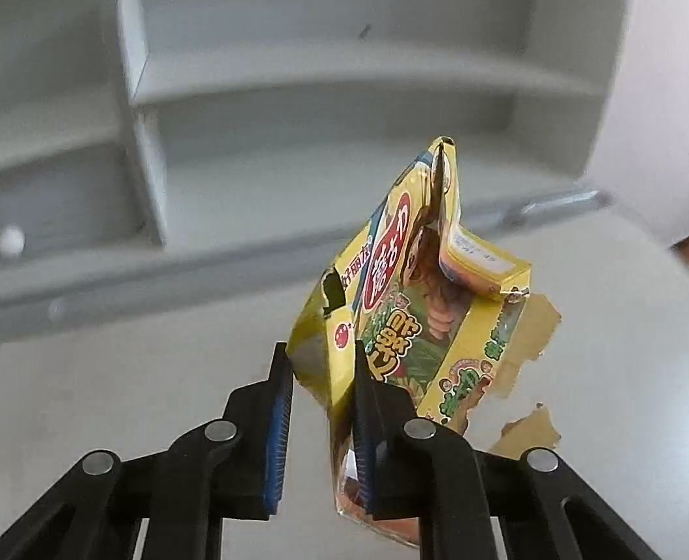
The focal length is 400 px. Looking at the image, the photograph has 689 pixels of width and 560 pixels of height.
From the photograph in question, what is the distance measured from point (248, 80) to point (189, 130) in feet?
0.56

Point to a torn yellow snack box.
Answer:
[416,314]

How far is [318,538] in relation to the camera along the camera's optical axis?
0.16 meters

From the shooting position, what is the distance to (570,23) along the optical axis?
0.36 m

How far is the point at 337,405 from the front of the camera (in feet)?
0.31

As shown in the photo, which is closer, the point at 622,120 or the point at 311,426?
the point at 311,426

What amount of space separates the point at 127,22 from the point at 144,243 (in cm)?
17.5

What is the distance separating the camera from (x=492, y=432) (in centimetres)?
21.0

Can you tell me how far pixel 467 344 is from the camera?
0.15 metres

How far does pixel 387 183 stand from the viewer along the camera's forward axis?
389mm

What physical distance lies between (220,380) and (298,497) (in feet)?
0.27

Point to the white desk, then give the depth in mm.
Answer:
(117, 419), 193 mm

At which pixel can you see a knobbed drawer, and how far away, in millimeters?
[10,239], 233 millimeters

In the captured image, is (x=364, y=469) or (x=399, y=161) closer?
(x=364, y=469)

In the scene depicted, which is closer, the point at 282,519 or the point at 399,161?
the point at 282,519

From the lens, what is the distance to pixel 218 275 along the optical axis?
28.3cm

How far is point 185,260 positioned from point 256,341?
0.313 feet

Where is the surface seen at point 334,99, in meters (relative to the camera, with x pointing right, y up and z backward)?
(-0.009, 0.202, -0.417)

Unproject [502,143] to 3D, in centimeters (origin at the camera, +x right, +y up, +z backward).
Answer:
(21.9, 18.2, -49.3)

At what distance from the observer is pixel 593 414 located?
0.22 m
